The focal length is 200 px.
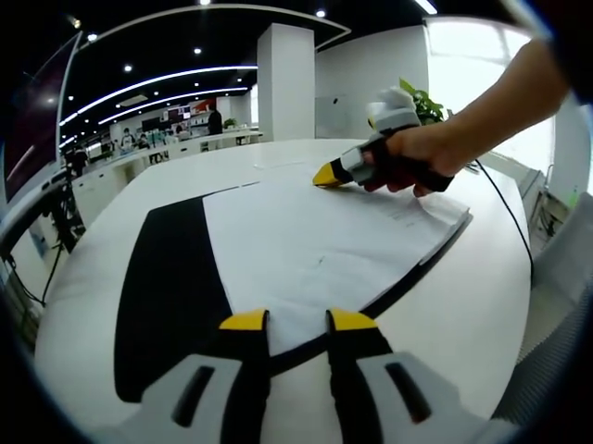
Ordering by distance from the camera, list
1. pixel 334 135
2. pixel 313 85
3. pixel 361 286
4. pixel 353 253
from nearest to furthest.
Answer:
1. pixel 361 286
2. pixel 353 253
3. pixel 313 85
4. pixel 334 135

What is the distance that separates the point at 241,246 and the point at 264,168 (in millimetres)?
327

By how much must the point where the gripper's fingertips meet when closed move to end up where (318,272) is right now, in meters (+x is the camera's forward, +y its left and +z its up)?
(0.039, -0.012, 0.017)

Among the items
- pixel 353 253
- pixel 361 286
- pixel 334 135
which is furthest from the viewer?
pixel 334 135

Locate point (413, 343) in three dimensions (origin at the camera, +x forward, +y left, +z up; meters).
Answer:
(0.093, -0.076, -0.081)

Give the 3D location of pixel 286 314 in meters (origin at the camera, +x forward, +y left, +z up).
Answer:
(0.121, 0.008, -0.063)

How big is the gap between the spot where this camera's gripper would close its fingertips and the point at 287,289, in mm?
28

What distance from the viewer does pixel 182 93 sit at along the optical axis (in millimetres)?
4550

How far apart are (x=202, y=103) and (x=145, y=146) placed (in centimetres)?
244.9

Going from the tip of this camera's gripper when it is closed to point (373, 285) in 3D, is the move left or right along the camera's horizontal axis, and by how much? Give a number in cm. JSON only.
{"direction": "right", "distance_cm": 5.5}

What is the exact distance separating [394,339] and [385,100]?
0.28 m

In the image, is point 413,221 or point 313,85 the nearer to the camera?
point 413,221

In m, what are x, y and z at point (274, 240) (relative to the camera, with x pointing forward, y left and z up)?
(0.197, 0.024, -0.018)

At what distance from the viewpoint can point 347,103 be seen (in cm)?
286.3

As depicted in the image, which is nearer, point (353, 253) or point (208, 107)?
point (353, 253)

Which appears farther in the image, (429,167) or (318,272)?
(429,167)

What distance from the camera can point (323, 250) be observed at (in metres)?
0.18

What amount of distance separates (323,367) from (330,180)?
0.812 feet

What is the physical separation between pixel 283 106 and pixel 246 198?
9.042 feet

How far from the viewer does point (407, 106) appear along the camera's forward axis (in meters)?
0.20

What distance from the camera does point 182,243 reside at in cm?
19.5

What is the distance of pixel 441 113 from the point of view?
63.0cm

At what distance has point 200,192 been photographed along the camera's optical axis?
13.36 inches

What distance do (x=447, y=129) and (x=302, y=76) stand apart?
10.114 feet

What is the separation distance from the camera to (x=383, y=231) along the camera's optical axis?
0.643 feet

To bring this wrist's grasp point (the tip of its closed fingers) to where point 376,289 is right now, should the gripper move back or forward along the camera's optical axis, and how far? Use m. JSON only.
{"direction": "forward", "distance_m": 0.019}

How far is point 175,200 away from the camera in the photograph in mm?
315
